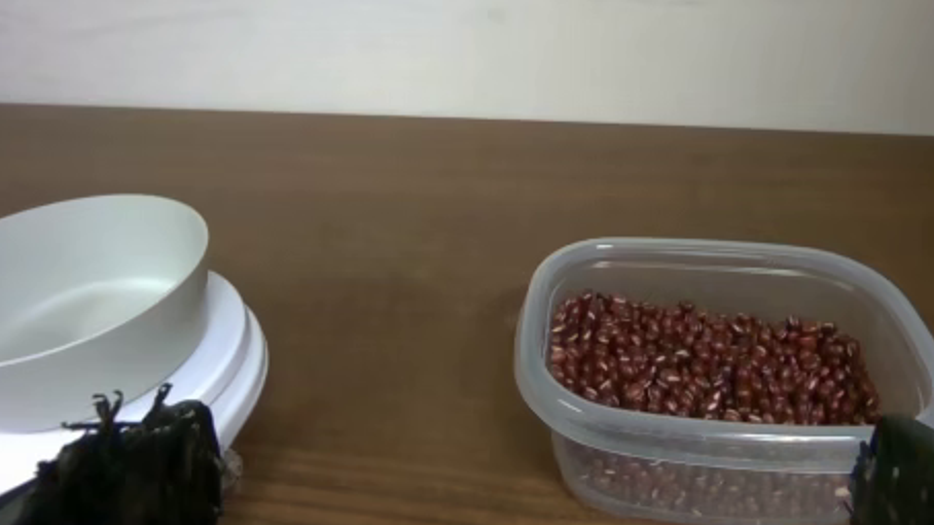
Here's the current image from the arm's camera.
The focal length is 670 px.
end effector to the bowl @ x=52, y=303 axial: 7.6 in
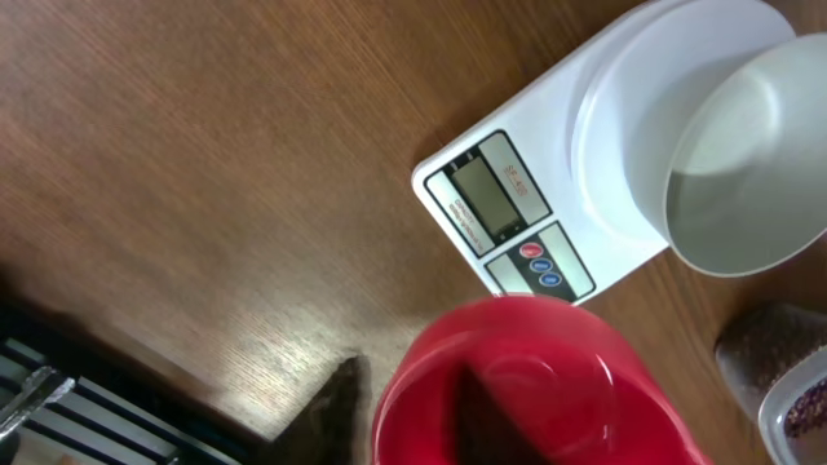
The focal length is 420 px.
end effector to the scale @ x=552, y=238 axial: 6.9 in
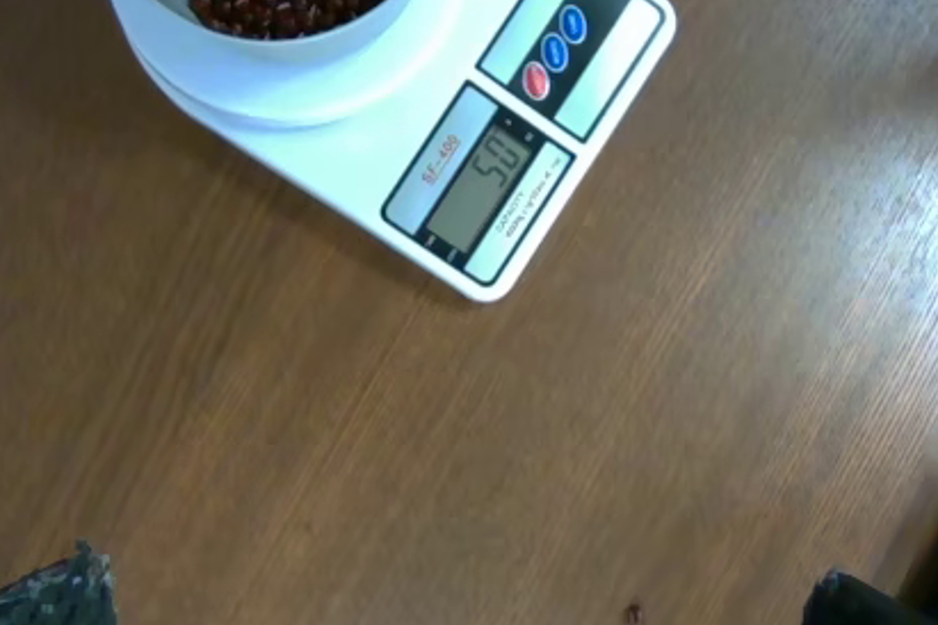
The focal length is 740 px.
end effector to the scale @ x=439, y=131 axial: 9.5 in
